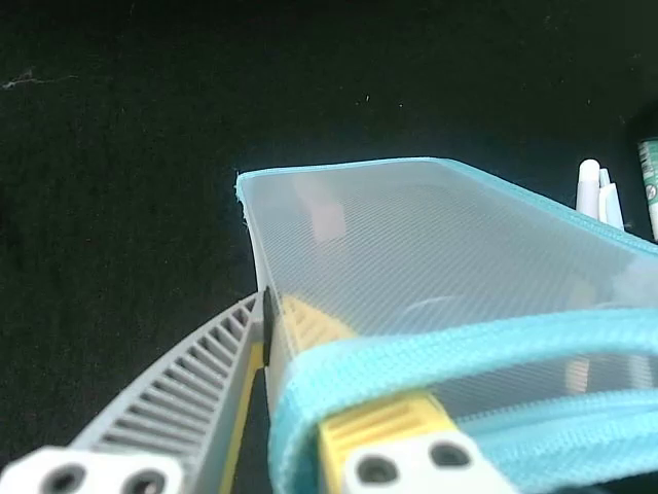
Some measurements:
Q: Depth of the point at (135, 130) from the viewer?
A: 34.3 centimetres
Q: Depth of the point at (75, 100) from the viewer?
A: 34.7 centimetres
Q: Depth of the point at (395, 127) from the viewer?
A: 34.0 centimetres
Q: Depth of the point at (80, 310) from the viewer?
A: 31.2 centimetres
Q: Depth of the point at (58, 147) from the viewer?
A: 33.9 centimetres
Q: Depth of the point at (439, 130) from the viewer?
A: 33.9 centimetres
